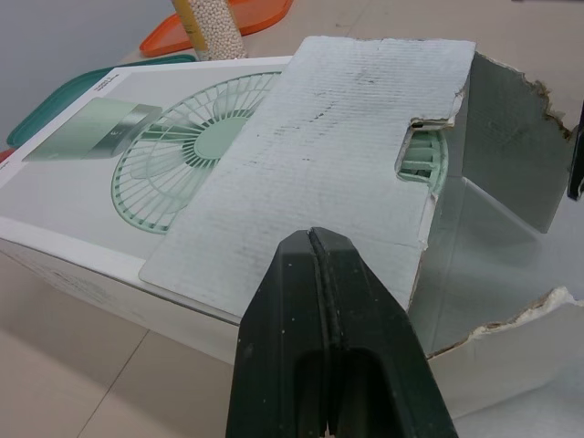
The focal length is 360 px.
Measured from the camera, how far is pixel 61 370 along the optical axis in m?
0.215

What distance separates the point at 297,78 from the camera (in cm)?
17.1

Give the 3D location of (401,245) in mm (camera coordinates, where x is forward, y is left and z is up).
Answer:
(103, -31, -8)

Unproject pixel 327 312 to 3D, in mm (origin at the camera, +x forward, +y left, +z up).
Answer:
(65, -6, -17)

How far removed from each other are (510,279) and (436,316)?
4.0 centimetres

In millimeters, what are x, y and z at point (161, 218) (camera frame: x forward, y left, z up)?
(146, 53, 0)

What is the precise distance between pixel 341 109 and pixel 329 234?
7.2cm

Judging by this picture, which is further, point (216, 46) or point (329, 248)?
point (216, 46)

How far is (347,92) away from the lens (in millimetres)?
154

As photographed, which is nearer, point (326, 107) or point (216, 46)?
point (326, 107)

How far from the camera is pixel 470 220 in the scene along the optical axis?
20.3cm

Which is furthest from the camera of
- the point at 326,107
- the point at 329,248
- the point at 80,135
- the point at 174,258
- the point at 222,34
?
the point at 222,34

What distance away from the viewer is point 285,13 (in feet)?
1.647

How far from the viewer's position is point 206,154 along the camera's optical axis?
0.169 meters

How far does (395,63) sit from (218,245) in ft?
0.362

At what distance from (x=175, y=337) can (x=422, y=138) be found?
150 millimetres

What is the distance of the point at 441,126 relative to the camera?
13.2 cm

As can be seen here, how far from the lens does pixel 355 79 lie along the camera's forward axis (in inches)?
6.22

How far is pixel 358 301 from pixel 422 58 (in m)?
0.130

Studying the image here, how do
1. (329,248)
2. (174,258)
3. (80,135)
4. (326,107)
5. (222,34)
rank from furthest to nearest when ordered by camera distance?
1. (222,34)
2. (80,135)
3. (326,107)
4. (174,258)
5. (329,248)

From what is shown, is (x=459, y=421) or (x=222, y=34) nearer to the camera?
(x=459, y=421)

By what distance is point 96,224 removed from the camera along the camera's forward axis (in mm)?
156

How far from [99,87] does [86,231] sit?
141mm
